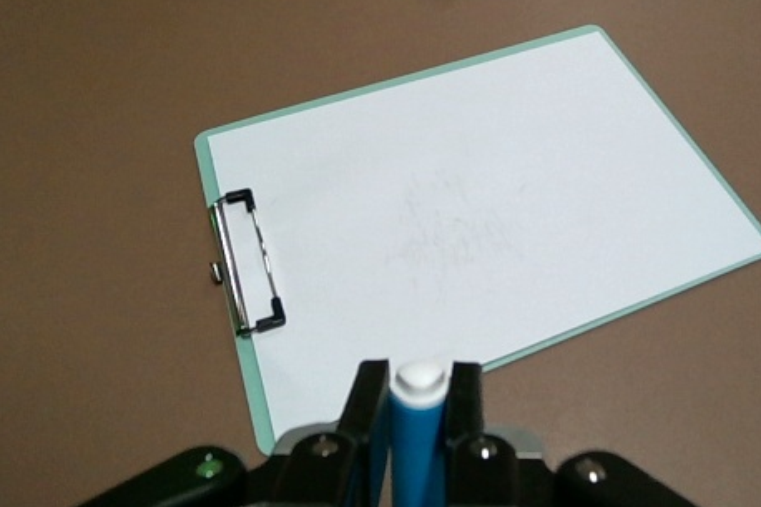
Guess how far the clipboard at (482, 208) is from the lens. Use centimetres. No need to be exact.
Around 40 centimetres.
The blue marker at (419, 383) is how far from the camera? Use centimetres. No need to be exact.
Somewhere near 14 centimetres.
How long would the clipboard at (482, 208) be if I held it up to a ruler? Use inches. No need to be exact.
That's around 12 inches.
